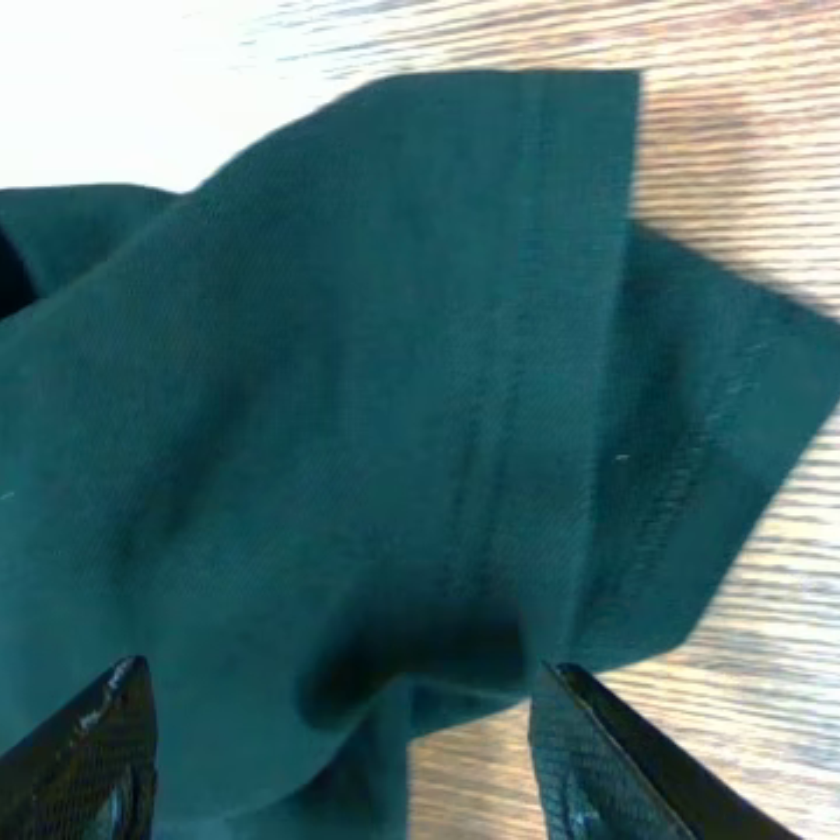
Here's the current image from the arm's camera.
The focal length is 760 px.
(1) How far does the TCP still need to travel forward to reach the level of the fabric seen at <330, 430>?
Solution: Something like 0.049 m.
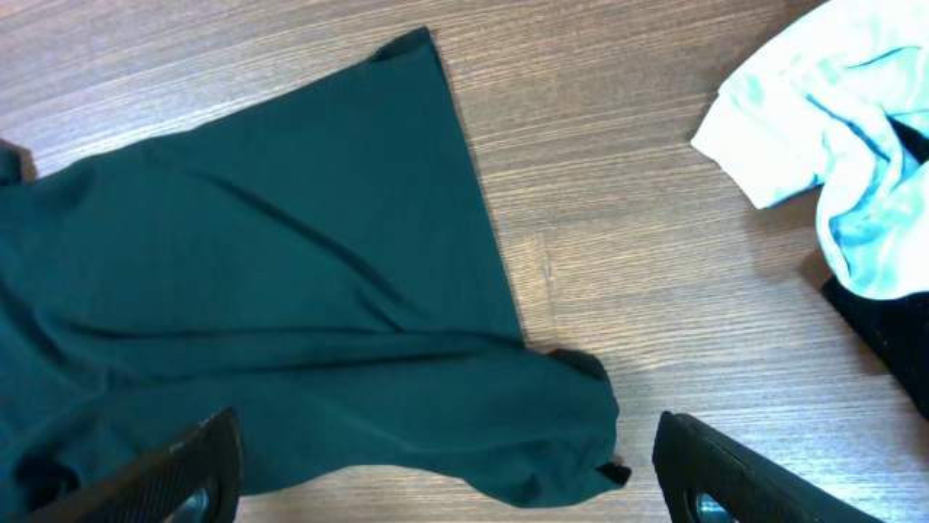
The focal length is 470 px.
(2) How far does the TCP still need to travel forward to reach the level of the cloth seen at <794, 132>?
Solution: Something like 0.189 m.
